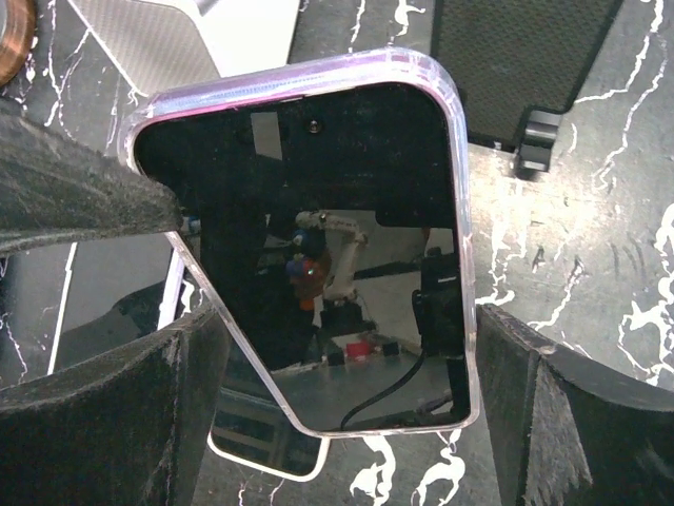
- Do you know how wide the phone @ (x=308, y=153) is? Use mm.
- 72 mm
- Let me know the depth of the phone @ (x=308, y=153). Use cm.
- 10 cm
